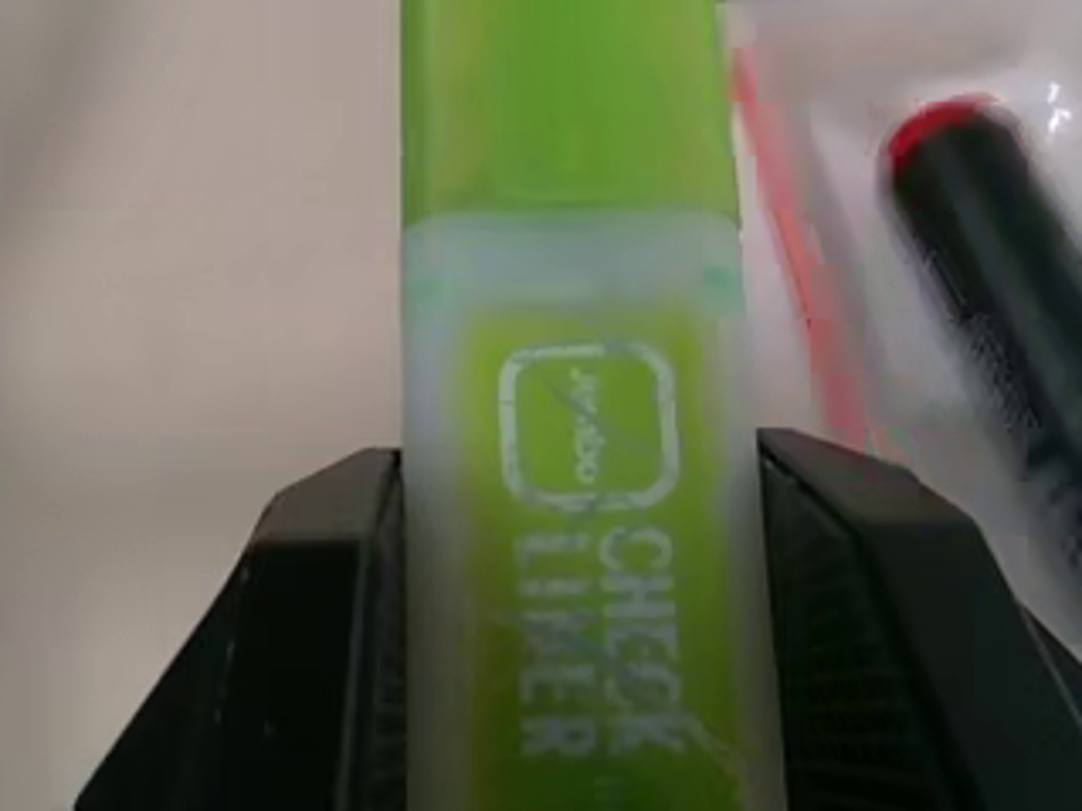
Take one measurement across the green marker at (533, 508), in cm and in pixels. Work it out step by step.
Real span: about 2.2 cm
Opposite edges: (413, 509), (752, 508)
Span in pixels = sqrt((752 - 413)^2 + (509 - 508)^2) = 339 px
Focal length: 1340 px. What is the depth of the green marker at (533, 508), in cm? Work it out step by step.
Distance = focal length * real span / span in pixels = 1340 * 2.2 / 339 = 8.7 cm
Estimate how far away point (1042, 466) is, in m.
0.154
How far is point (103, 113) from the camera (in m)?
0.212
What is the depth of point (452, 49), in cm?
9.9
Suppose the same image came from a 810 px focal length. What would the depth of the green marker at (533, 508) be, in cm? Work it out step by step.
Distance = focal length * real span / span in pixels = 810 * 2.2 / 339 = 5.3 cm
